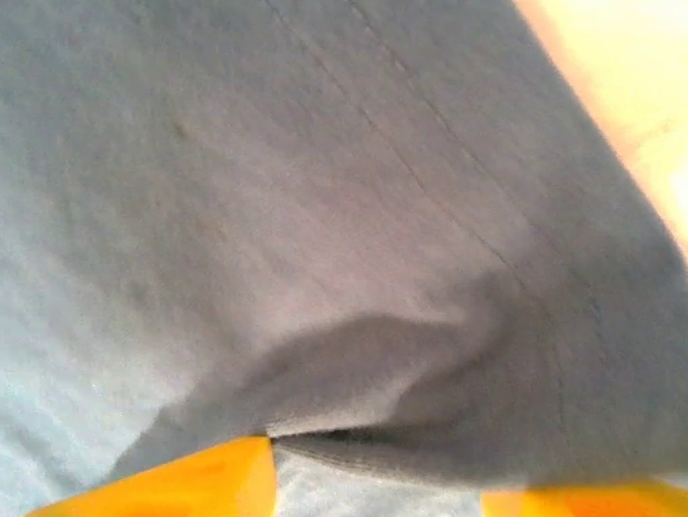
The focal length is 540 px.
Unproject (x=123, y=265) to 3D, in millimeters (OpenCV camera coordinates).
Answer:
(-36, 1, 89)

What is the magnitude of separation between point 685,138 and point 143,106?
2.59 inches

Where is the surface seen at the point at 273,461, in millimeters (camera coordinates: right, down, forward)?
(-12, 36, 94)

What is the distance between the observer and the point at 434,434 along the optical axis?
0.09 meters

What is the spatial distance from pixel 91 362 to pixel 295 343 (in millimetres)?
48

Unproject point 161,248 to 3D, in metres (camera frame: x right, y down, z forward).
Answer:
(-0.029, -0.002, 0.085)

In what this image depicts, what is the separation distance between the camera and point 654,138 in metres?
0.06

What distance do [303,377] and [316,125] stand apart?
1.70 inches

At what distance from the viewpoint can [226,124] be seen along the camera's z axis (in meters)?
0.07

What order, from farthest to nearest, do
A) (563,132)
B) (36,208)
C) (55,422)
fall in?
(55,422), (36,208), (563,132)

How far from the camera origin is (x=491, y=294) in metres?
0.07

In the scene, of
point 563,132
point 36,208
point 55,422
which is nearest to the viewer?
point 563,132

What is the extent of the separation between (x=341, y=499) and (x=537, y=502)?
56 millimetres

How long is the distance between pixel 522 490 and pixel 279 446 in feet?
0.14

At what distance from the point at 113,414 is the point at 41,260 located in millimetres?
43

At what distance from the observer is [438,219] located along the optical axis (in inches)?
2.72

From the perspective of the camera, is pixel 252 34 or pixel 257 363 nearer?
pixel 252 34

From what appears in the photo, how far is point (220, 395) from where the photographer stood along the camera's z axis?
0.333ft

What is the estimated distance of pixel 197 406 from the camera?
0.348 ft

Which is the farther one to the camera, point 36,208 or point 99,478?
point 99,478

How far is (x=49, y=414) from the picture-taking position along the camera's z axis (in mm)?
125

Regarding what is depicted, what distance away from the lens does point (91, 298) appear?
0.315 ft
